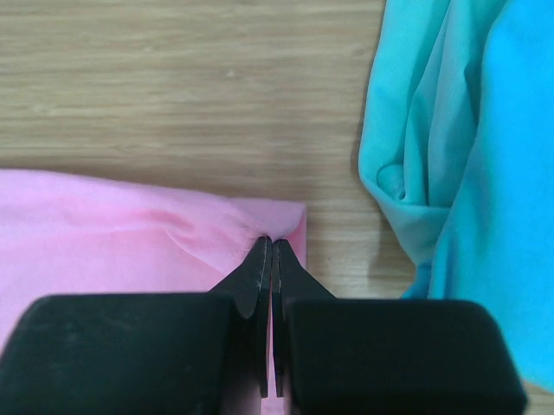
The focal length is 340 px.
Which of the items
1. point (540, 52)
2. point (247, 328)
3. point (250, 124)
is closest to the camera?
point (247, 328)

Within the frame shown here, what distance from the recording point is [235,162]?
0.585 feet

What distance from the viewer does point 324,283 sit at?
17.4 centimetres

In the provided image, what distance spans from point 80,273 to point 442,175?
0.192m

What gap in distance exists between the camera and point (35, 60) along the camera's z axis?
0.188 m

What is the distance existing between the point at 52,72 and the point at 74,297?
0.667 ft

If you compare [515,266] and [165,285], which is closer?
[515,266]

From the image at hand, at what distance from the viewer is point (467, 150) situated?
0.130 m

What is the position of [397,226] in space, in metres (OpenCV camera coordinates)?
(0.054, 0.009, 0.152)

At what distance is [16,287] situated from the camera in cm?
19.3

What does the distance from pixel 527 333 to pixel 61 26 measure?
10.27 inches

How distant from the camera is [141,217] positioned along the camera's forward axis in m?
0.181

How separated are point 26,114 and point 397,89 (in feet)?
0.658

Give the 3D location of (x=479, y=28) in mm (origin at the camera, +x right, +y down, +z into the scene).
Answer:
(78, -69, 130)

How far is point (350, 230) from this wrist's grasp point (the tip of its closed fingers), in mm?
46

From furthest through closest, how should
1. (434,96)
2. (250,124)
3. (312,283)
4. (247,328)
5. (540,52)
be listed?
(250,124) → (434,96) → (540,52) → (312,283) → (247,328)

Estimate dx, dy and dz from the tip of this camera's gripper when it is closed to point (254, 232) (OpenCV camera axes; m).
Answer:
(-0.010, -0.005, 0.028)

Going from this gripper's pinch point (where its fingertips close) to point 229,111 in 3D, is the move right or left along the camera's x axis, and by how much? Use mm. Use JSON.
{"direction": "left", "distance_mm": 23}

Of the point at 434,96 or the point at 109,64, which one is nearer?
the point at 434,96

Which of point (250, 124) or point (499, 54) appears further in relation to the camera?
point (250, 124)

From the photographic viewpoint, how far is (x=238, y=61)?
0.179 m

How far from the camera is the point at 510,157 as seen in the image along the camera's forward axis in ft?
0.369

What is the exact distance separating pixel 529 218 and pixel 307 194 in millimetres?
94

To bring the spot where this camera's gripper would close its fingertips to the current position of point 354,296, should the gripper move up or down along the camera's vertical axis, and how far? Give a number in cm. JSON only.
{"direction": "down", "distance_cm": 2.7}

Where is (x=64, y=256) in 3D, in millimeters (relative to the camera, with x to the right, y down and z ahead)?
(-120, 28, 189)

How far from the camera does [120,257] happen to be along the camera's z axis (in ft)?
0.611

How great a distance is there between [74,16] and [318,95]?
14.3cm
